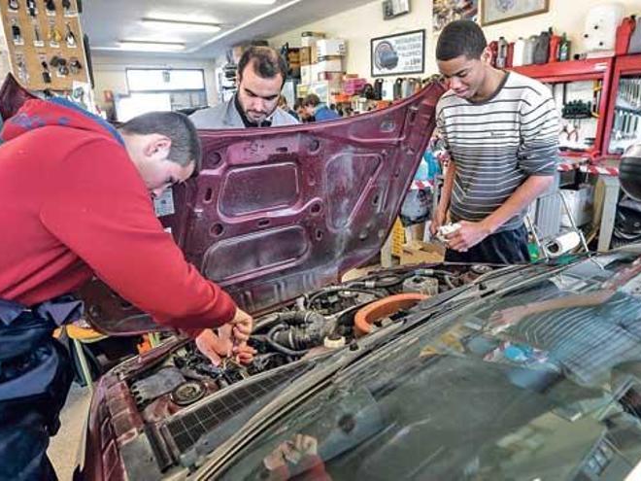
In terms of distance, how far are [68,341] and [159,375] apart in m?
1.39

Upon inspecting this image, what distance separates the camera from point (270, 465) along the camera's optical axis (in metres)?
0.70

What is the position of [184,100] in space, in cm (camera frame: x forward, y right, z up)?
(1306, -407, 417)

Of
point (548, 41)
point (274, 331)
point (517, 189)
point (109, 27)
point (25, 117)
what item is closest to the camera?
point (25, 117)

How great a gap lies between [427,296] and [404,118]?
2.55 ft

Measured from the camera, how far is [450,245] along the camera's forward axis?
6.47ft

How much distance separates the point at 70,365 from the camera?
45.5 inches

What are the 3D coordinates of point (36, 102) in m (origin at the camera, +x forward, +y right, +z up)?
(0.99, -0.64, 0.31)

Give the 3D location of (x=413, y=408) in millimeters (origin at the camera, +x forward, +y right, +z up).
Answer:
(752, 159, -288)

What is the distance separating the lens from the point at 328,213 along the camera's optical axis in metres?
1.90

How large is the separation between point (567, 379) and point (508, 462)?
20 cm

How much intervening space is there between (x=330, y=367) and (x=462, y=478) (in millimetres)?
432

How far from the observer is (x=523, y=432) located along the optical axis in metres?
0.63

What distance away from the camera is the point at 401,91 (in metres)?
5.87

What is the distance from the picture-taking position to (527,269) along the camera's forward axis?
4.78 ft

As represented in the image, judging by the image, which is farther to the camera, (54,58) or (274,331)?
(54,58)

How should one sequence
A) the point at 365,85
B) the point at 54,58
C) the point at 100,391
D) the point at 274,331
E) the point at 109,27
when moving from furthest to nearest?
the point at 109,27
the point at 365,85
the point at 54,58
the point at 274,331
the point at 100,391

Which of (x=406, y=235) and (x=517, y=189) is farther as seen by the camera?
(x=406, y=235)

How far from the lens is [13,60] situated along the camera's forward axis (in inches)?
114

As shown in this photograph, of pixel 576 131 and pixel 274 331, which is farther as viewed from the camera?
pixel 576 131

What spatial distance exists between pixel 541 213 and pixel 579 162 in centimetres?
73

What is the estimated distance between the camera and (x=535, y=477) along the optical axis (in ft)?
1.82

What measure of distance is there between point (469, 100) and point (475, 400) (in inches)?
61.7
